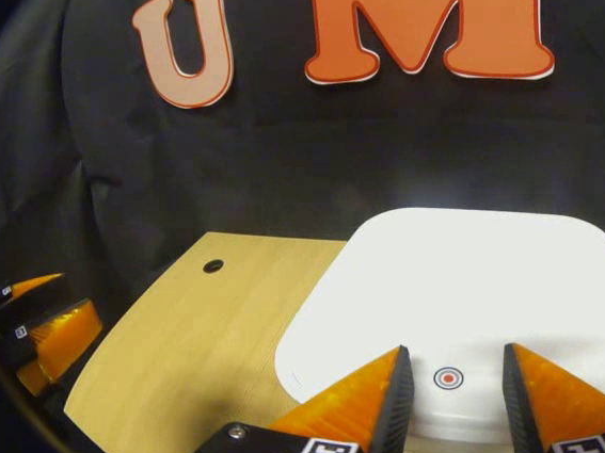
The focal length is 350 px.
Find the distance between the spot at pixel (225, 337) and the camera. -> The depth is 57.0 centimetres.
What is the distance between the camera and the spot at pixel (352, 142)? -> About 52.5 centimetres from the camera.
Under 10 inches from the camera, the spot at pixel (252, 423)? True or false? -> False
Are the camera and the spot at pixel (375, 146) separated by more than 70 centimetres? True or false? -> False
